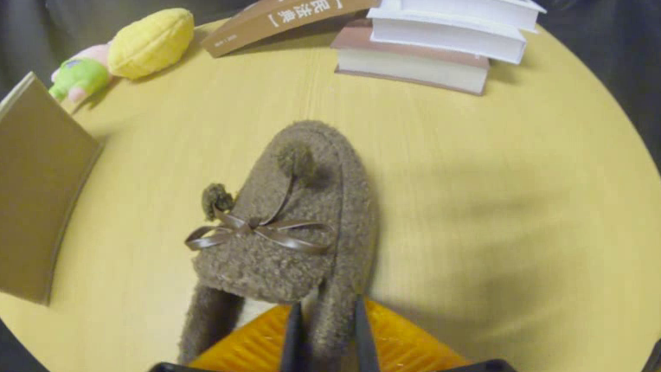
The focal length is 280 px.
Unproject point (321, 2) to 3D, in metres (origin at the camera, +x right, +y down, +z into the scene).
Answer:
(-0.011, -0.245, 0.263)

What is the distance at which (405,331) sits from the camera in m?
0.105

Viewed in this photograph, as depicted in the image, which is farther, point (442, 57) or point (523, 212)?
point (442, 57)

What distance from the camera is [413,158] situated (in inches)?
9.20

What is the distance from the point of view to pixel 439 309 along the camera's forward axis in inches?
6.79

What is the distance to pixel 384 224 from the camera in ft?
0.692

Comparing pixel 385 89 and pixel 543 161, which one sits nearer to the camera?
pixel 543 161

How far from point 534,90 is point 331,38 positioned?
271mm

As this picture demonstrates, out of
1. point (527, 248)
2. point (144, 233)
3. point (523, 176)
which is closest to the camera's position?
point (527, 248)

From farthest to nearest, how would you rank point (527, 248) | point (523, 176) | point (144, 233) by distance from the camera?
point (144, 233) → point (523, 176) → point (527, 248)

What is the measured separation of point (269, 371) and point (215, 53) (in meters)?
0.443

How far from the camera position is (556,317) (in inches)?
5.78

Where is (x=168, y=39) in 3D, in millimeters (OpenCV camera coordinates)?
(-260, -273, 342)

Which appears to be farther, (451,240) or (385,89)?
(385,89)

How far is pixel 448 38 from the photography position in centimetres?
23.5

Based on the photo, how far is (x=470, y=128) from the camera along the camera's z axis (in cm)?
23.9

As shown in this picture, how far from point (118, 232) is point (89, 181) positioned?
13.5cm

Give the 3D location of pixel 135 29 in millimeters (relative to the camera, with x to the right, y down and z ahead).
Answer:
(-331, -308, 321)

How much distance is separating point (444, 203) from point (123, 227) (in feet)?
1.048

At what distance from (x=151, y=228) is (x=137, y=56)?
0.322 metres

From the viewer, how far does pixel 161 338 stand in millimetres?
182

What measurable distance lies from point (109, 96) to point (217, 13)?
1.315 feet

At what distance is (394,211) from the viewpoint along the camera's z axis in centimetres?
21.5
